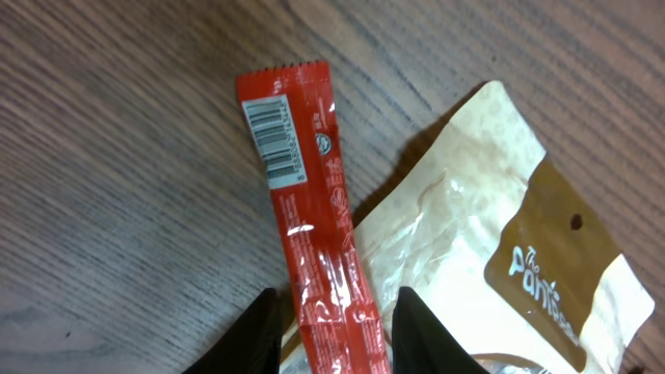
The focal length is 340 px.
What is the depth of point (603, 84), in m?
0.142
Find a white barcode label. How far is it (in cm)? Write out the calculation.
Location: (266, 110)
Edges: (263, 99), (287, 185)
Apparent span = √((287 − 263)² + (185 − 99)²) = 89 px
Real span ≈ 3.0 cm
Distance from the camera = focal length × real span ÷ apparent span = 340 × 3.0 ÷ 89 = 11.5 cm
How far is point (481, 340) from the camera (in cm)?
15.6
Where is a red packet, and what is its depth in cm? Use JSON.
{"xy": [285, 95], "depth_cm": 11.3}
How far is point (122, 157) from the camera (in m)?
0.121
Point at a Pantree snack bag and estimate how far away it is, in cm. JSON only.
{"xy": [483, 234], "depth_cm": 14.4}
